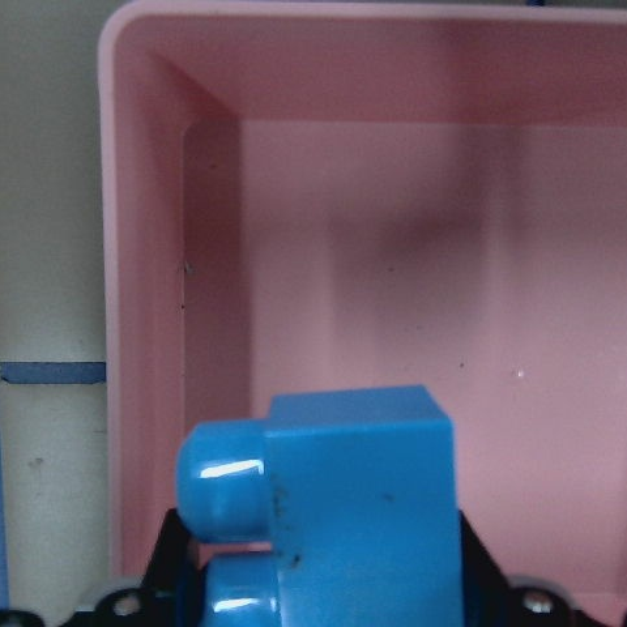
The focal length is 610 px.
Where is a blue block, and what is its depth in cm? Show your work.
Pixel: (341, 480)
Edges: (181, 517), (456, 505)
Apparent size = √((456 − 181)² + (517 − 505)²) = 275 px
Actual size ≈ 6.1 cm
Depth = focal length × actual size / apparent size = 610 × 6.1 / 275 = 13.5 cm
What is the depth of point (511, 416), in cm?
28.8
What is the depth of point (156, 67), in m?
0.19
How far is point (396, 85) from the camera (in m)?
0.22
